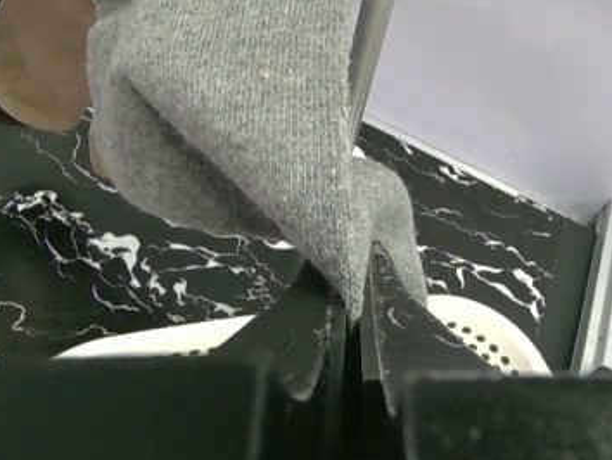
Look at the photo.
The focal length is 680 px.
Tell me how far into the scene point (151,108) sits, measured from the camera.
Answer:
13.2 cm.
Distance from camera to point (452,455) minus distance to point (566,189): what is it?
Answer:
-69.9 cm.
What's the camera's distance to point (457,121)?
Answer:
73.0 cm.
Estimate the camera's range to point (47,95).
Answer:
47.9 cm.
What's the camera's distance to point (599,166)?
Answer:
69.0 cm.
